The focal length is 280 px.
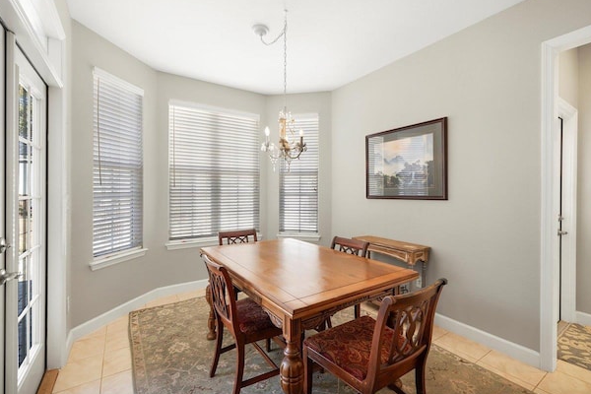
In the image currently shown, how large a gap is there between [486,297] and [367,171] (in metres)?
1.80

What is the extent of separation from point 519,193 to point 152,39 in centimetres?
362

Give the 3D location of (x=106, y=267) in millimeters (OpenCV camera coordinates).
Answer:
(-1910, 715, 2895)

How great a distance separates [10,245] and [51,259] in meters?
0.82

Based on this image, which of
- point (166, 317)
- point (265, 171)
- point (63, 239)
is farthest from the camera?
point (265, 171)

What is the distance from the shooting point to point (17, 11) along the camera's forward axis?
130cm

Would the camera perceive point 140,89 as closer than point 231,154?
Yes

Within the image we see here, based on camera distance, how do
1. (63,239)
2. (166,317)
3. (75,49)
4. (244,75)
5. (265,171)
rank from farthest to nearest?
(265,171) → (244,75) → (166,317) → (75,49) → (63,239)

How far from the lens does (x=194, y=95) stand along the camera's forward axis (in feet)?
12.4

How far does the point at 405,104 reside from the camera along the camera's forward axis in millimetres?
3083

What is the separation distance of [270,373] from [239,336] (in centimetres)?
33

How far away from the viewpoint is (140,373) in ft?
6.83

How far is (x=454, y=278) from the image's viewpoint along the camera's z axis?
2.65 meters

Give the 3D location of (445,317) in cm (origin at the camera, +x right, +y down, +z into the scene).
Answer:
(148, 119, 273)

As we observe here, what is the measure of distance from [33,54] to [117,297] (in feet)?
7.80

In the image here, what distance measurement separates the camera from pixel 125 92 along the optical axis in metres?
3.15

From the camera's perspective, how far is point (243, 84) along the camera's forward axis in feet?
12.9

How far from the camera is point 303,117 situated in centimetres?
424

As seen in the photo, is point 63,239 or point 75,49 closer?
point 63,239

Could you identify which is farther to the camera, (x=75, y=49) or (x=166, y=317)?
(x=166, y=317)

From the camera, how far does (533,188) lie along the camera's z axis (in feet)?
6.99

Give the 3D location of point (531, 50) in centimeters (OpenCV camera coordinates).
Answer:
(182, -113, 213)

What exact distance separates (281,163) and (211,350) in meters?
2.67
